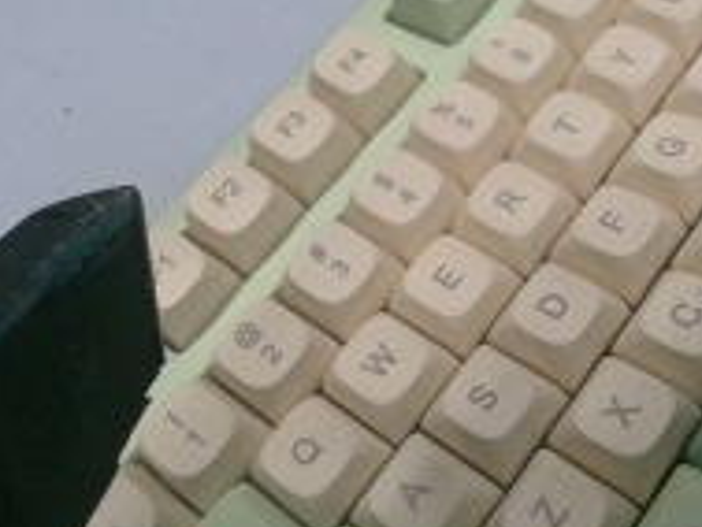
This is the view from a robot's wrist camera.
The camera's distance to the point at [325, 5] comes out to 24.4 cm.
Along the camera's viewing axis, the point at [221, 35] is 25.2 cm out.
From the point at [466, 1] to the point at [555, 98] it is 3.4 cm.
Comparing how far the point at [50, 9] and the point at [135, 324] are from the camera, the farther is the point at [50, 9].
